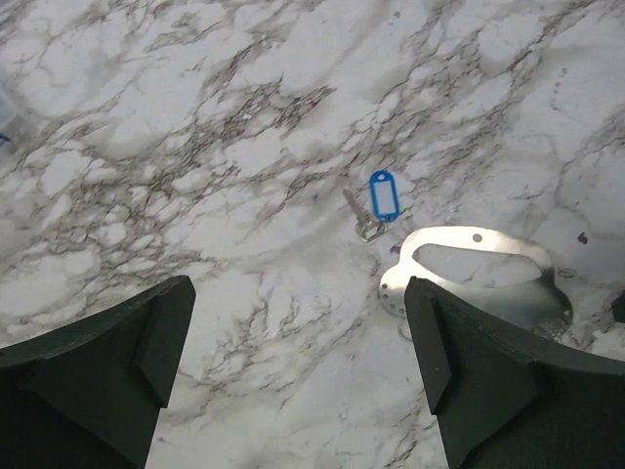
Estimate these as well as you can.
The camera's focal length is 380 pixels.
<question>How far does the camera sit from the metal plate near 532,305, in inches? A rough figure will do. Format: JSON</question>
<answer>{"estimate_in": 12}</answer>
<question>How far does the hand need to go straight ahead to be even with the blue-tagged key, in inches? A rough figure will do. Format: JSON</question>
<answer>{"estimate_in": 7}</answer>
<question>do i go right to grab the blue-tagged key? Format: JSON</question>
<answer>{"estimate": true}</answer>
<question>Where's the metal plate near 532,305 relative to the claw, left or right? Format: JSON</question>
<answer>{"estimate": "right"}</answer>
